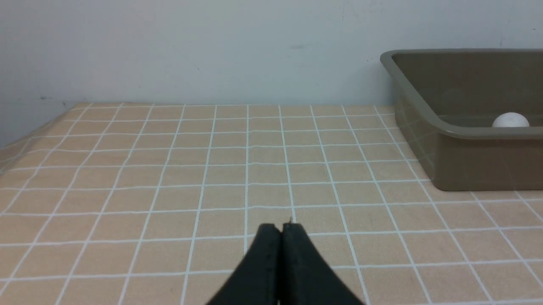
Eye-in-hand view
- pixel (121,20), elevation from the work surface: 4.7 in
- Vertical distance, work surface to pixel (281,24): 4.6 in
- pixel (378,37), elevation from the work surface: 3.9 in
